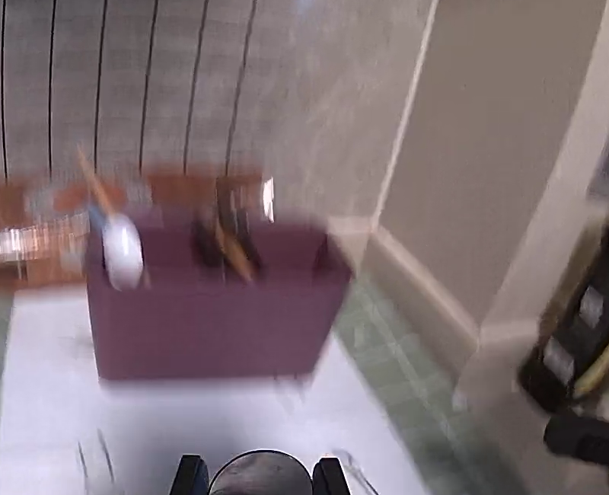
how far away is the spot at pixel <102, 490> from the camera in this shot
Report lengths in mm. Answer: Estimated at 245mm.
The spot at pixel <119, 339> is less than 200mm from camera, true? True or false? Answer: False.
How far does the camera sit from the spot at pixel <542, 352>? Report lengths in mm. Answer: Around 415mm.
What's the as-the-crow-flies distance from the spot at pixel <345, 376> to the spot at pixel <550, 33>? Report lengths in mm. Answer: ~344mm
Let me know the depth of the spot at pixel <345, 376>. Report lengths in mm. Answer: Estimated at 392mm.
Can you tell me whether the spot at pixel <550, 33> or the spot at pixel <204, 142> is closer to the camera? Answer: It's the spot at pixel <550, 33>.
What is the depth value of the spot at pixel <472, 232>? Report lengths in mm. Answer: That's 412mm.
